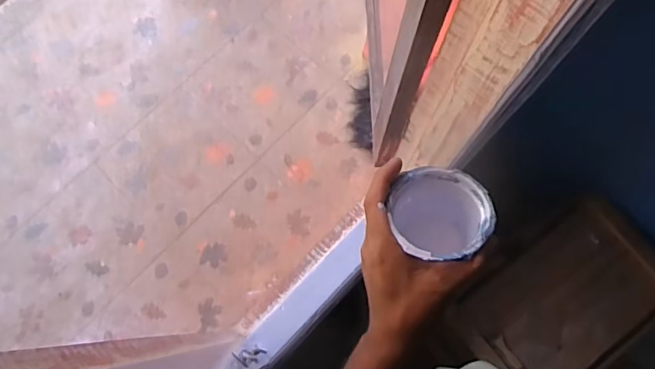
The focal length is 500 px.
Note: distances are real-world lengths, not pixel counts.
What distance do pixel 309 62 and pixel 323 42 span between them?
0.092 meters

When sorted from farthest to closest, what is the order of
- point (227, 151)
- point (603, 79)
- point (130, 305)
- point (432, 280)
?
point (227, 151) → point (130, 305) → point (603, 79) → point (432, 280)

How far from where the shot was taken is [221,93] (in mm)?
1822

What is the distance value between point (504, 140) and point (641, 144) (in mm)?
348

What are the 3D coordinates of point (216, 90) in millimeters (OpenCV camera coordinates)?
(-409, -348, 1827)

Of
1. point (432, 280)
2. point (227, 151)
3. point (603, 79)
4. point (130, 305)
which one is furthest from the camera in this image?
point (227, 151)

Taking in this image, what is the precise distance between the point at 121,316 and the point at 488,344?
1.100 metres

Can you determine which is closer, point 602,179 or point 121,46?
point 602,179

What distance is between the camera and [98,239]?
1.695m

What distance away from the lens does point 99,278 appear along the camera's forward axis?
1.597m

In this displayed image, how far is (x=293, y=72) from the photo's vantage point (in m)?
1.843

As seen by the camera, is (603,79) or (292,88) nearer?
(603,79)

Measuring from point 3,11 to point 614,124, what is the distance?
222.0cm

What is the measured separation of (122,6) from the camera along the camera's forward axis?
1.909m

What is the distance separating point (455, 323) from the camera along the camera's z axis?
125.2 cm

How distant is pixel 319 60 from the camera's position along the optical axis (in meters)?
1.854

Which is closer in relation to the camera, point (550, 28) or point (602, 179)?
point (550, 28)

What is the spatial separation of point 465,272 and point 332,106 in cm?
144.3

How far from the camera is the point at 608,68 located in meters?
1.222

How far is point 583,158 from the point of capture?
4.263 feet

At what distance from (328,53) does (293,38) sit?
5.80 inches

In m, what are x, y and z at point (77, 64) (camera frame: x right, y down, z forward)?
(-0.934, -0.446, 1.835)

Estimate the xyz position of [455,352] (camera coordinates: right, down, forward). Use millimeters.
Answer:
(315, 414, 1239)
